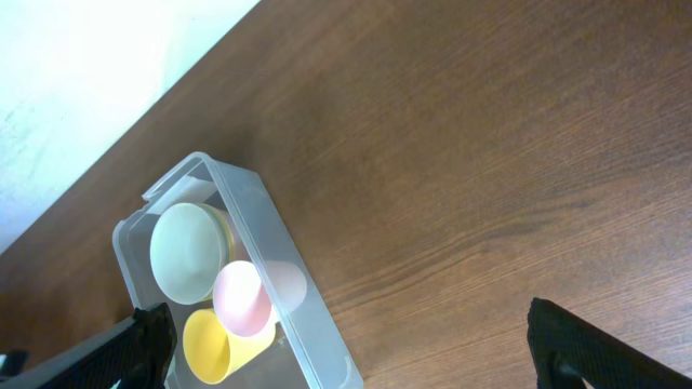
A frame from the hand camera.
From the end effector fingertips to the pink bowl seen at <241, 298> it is 28.2 cm.
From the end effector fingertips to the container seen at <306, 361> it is 25.1 cm.
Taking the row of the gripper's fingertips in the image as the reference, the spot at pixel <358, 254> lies above it.
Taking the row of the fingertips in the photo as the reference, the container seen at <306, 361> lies below it.
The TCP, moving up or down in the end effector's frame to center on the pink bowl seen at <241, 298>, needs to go 16.9 cm down.
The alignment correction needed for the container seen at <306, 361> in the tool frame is 3.4 cm left and 19.7 cm down.
